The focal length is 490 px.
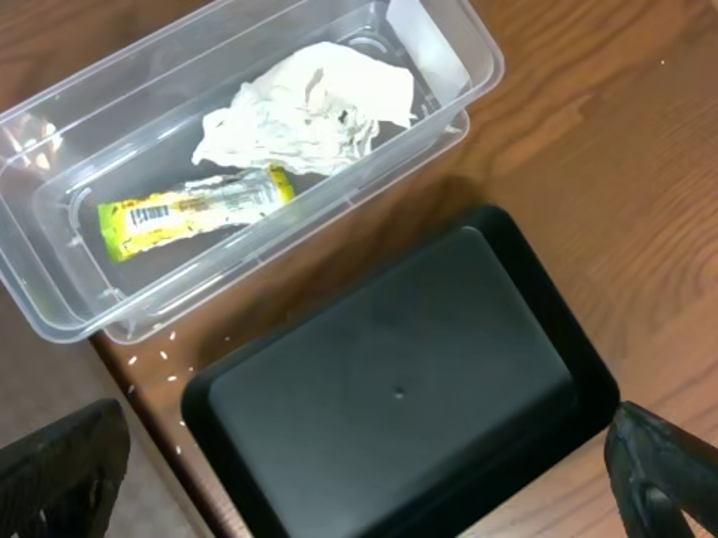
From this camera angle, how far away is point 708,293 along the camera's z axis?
16.07 inches

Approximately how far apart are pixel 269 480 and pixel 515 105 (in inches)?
14.21

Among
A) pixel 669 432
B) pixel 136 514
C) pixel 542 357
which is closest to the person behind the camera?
pixel 669 432

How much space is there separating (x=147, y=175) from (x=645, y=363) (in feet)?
1.40

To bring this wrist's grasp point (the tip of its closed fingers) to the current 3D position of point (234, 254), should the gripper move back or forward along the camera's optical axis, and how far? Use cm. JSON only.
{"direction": "forward", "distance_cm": 24.2}

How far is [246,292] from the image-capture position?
0.37m

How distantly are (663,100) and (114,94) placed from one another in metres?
0.45

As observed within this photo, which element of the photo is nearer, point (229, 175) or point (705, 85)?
point (229, 175)

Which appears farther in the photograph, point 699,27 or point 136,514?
point 699,27

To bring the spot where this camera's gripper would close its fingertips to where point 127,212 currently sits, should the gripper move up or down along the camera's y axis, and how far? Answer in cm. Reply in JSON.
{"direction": "up", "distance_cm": 7.3}

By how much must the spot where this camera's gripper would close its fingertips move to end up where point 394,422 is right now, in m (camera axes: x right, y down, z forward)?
(0.027, 0.082, 0.275)

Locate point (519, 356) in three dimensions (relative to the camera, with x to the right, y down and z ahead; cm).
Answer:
(12.8, 7.0, 38.5)

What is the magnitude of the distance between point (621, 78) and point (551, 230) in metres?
0.16

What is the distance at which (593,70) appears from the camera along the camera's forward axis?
42.4 centimetres

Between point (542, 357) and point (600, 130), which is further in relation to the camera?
point (600, 130)

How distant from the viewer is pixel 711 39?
0.44 metres

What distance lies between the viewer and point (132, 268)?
0.36m

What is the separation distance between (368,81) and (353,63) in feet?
0.06

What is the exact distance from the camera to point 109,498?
0.09m

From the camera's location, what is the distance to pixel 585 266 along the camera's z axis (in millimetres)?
401

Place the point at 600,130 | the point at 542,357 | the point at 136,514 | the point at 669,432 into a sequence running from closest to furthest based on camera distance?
the point at 669,432
the point at 136,514
the point at 542,357
the point at 600,130

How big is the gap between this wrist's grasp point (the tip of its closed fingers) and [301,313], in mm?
276

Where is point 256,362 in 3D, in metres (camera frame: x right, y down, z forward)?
(-0.077, 0.070, 0.366)

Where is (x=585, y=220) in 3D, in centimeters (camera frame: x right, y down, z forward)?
(19.1, -4.1, 40.6)

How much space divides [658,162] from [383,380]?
305 mm

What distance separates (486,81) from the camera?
30.0 cm

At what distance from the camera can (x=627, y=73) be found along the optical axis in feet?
1.40
